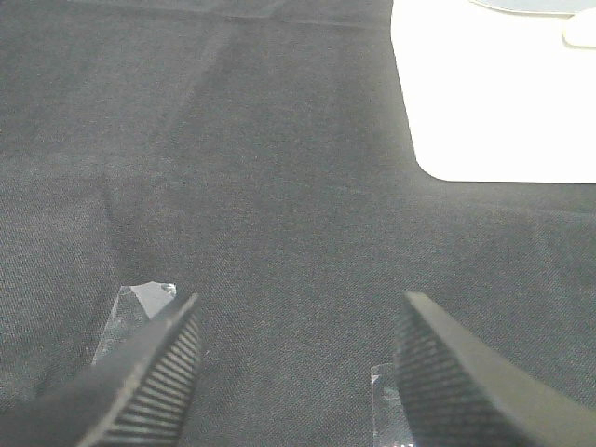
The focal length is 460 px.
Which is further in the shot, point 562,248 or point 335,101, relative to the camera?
point 335,101

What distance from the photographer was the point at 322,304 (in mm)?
383

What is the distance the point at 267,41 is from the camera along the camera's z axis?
632 mm

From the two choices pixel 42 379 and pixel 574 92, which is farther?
pixel 574 92

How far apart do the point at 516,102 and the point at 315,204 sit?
0.839 feet

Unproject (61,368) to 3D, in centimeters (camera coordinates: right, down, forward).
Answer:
(-17.5, 11.9, 34.8)

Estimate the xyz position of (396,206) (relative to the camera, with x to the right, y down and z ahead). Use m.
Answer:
(0.095, -0.001, 0.451)

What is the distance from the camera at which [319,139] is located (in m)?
0.511

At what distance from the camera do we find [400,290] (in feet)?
1.287

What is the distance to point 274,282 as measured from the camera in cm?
39.6

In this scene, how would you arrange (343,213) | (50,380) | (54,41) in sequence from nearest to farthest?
(50,380), (343,213), (54,41)

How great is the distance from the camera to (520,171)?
47.6 cm

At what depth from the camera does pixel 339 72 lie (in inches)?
23.19

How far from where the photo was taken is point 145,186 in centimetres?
46.3

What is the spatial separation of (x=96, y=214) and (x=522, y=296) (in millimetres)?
385

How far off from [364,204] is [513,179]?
15.5cm

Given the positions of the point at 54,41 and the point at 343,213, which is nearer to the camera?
the point at 343,213

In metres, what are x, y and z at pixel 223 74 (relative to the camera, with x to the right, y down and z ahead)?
(-0.094, -0.167, 0.584)

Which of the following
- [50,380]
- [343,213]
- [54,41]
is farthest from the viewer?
[54,41]

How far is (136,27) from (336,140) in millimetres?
347

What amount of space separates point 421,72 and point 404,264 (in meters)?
0.264

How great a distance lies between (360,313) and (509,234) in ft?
0.537

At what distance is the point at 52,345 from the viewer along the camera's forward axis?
359 mm
